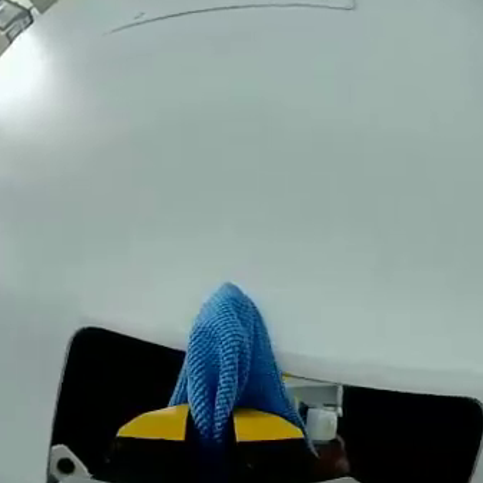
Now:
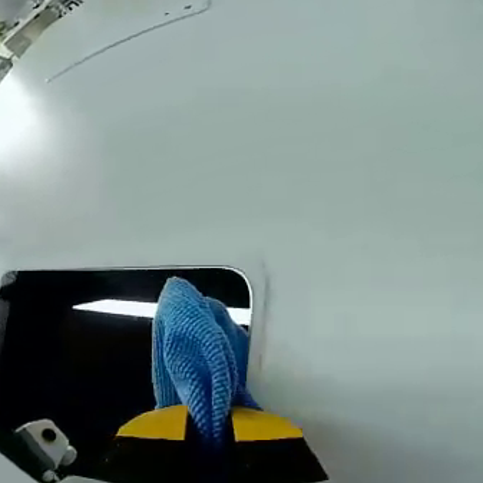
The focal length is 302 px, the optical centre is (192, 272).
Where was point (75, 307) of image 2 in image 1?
hidden
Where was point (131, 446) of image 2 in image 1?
on the gripper
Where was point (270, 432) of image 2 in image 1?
on the gripper
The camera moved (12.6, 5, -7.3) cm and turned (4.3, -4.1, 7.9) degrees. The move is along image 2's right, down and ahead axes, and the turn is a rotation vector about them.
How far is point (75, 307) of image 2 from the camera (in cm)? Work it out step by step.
In image 1: hidden, so can't triangulate
Estimated depth ≈ 18.2 cm
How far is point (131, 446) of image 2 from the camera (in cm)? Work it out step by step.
In image 1: it moves with the camera, so can't triangulate
Estimated depth ≈ 7.3 cm
